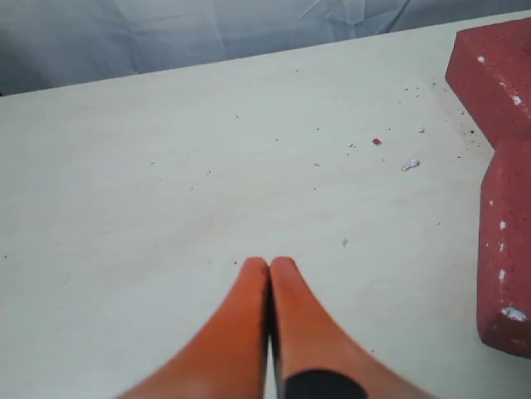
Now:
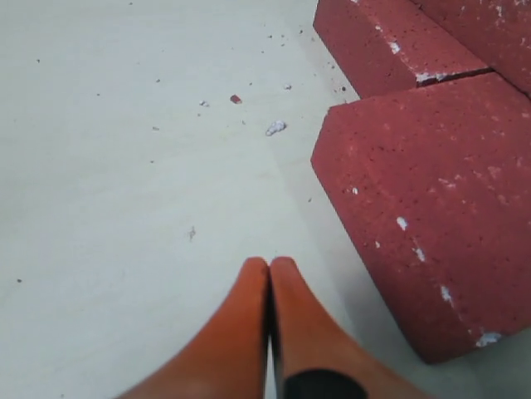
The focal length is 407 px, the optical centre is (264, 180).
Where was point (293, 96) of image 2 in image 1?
[426, 139]
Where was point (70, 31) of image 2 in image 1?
[255, 94]
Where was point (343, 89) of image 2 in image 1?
[472, 132]
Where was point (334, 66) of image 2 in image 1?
[464, 113]
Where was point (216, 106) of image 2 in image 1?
[361, 147]
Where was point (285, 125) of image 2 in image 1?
[419, 163]
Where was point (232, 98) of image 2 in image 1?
[374, 141]
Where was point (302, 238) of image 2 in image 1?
[431, 252]
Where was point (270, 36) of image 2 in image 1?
[407, 89]
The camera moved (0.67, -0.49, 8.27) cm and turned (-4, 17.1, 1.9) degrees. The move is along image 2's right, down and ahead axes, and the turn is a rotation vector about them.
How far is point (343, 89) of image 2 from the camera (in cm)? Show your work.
In image 1: (472, 132)
Lens distortion: small
Corrected for the turn = (472, 132) rotated by (4, -17.1, -1.9) degrees = (335, 104)
Disparity in y = 104 - 89 = 15 px
Pixels from centre = 104 - 180 = -76 px
Depth = (focal length * move down - pixels from centre * move ahead) / disparity = (407 * (-0.49) - (-76) * 8.27) / 15 = (-199.43 - (-628.52)) / 15 = 429.09 / 15 = 28.6 cm
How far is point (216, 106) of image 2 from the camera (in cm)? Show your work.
In image 1: (361, 147)
Lens distortion: small
Corrected for the turn = (361, 147) rotated by (4, -17.1, -1.9) degrees = (236, 118)
Disparity in x = 236 - 216 = 20 px
Pixels from centre = 236 - 264 = -28 px
Depth = (focal length * move right - pixels from centre * move ahead) / disparity = (407 * 0.67 - (-28) * 8.27) / 20 = (272.69 - (-231.56)) / 20 = 504.25 / 20 = 25.2 cm
